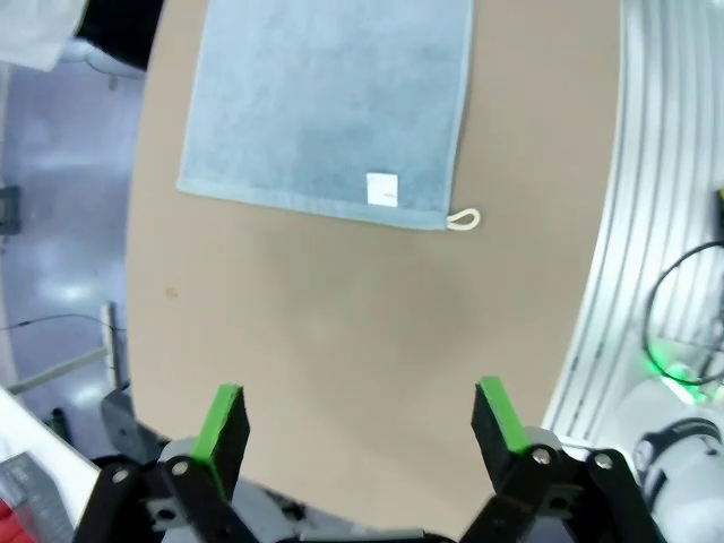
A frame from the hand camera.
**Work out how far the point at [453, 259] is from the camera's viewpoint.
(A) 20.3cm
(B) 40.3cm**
(B) 40.3cm

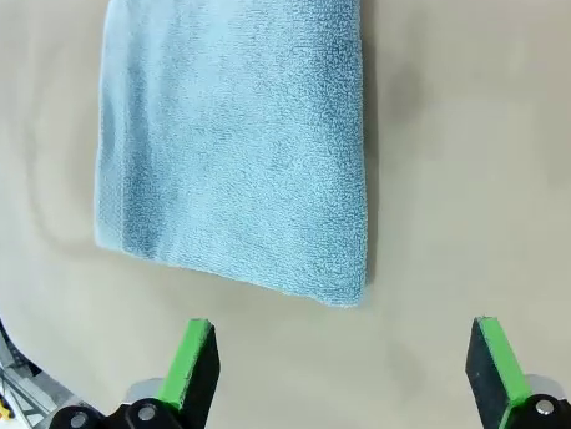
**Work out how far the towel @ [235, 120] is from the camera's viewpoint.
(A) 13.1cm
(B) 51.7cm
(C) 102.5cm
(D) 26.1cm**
(D) 26.1cm

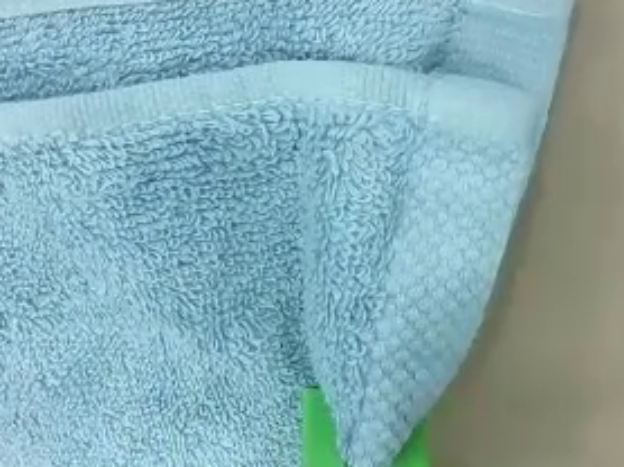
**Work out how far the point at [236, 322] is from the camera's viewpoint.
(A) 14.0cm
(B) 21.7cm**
(A) 14.0cm

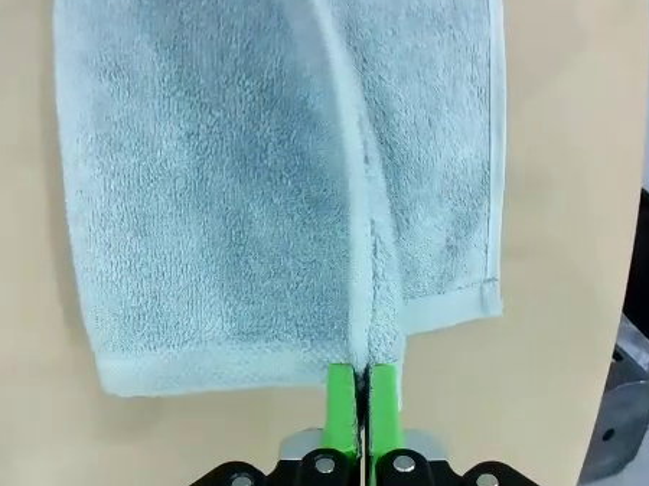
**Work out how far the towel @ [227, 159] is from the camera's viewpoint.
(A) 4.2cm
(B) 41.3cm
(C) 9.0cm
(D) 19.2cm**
(D) 19.2cm

